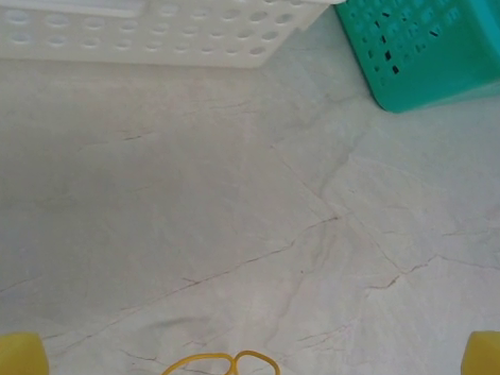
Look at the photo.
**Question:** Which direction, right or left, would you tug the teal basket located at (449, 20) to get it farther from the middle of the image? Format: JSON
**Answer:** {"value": "right"}

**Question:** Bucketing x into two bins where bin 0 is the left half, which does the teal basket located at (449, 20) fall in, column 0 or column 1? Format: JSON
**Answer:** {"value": "column 1"}

